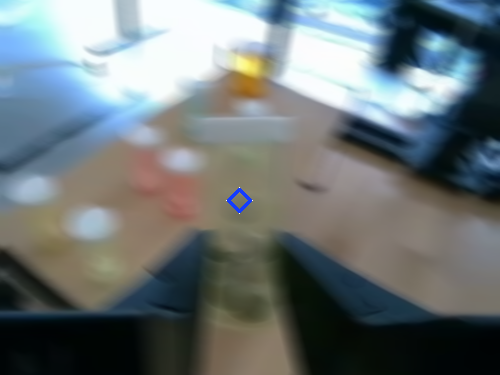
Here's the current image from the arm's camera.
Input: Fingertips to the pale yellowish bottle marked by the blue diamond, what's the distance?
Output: Roughly 19 millimeters.
